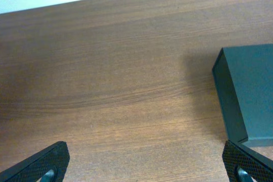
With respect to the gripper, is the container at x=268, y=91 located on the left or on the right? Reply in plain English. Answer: Relative to the end effector, the container at x=268, y=91 falls on the right.
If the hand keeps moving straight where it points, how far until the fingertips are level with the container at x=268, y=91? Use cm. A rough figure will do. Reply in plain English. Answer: Only counting the approach direction, the container at x=268, y=91 is forward of the fingertip plane by 18 centimetres.
